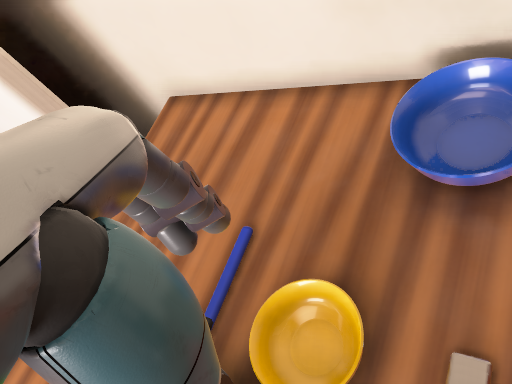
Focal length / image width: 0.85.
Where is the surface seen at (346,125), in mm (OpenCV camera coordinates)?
(105, -77, 511)

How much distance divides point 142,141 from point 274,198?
0.35m

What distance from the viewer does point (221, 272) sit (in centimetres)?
48.1

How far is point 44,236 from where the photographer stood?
0.290ft

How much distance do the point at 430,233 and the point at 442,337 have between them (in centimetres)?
9.2

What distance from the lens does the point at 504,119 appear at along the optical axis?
0.41 meters

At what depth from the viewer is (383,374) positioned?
34.7cm

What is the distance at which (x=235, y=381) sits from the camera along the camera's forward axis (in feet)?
1.32

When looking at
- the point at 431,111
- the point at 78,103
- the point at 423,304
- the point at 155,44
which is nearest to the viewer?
the point at 423,304

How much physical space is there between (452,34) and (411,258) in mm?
225

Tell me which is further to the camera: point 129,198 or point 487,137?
point 487,137

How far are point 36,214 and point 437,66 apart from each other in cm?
47.4

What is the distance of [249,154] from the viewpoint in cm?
56.4

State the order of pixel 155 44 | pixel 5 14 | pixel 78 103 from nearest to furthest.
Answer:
1. pixel 155 44
2. pixel 5 14
3. pixel 78 103

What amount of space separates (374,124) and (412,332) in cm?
23.4

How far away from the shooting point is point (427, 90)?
43.6 centimetres

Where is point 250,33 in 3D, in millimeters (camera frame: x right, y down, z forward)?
(-7, -194, 537)

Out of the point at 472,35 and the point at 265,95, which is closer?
the point at 472,35

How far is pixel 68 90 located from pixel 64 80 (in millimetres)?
34

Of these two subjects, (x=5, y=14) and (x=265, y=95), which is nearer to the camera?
(x=265, y=95)

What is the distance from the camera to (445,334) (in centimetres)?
34.1

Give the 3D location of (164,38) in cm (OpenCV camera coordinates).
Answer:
(-12.7, -21.3, 61.0)

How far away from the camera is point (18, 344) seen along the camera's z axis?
8.0cm
